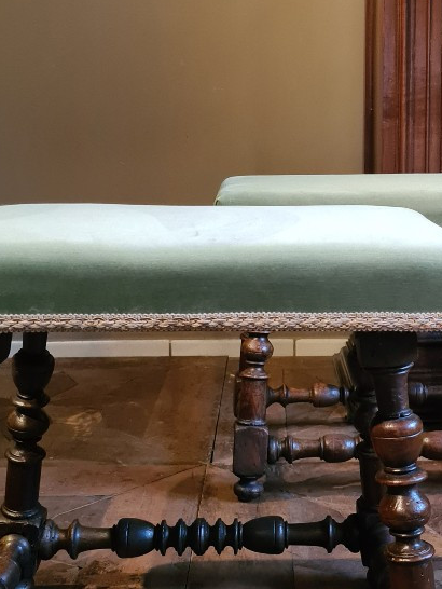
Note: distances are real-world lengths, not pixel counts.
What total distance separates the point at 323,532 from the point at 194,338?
1242 millimetres

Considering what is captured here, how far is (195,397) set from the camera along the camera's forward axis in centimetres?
193

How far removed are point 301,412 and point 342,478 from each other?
12.7 inches

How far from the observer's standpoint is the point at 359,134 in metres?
2.12

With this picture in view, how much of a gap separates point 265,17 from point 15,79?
0.68 m

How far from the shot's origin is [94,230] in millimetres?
755

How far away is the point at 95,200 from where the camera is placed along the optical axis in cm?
220

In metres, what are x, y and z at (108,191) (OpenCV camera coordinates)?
(-0.30, -0.28, 2.21)

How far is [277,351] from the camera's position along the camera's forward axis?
7.30ft

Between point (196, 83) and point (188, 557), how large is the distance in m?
1.33

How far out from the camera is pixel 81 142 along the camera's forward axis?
7.18 feet

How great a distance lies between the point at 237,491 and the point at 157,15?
4.30 feet

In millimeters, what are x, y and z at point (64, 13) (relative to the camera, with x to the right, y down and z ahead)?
(-411, -742, 2137)

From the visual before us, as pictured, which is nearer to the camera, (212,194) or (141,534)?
(141,534)

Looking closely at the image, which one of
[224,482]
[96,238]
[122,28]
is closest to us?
[96,238]

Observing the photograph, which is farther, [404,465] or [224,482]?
[224,482]

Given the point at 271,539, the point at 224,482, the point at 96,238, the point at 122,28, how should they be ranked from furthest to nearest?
the point at 122,28 → the point at 224,482 → the point at 271,539 → the point at 96,238

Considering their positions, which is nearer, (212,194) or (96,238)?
(96,238)

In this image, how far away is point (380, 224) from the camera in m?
0.77

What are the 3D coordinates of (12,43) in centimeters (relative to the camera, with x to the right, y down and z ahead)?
(-55, -66, 216)

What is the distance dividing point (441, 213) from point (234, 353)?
1167 millimetres

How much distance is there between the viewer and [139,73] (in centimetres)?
215

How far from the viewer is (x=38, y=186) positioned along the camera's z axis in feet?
7.28
